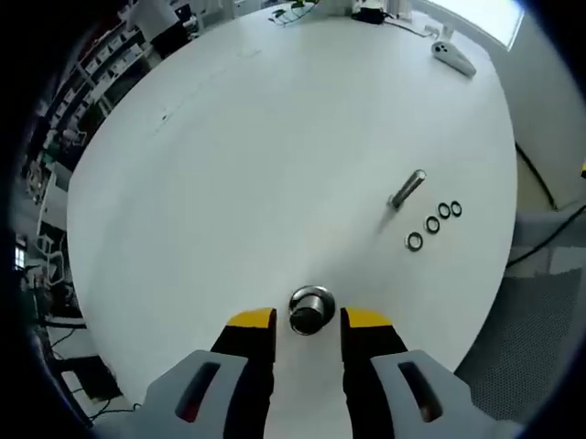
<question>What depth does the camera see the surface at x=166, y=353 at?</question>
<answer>0.155 meters</answer>
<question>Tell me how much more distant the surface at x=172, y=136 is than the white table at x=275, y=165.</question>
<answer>0.036 meters</answer>
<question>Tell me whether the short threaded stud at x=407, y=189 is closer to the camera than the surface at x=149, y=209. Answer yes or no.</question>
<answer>yes</answer>
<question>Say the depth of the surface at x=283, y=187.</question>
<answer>0.197 meters</answer>
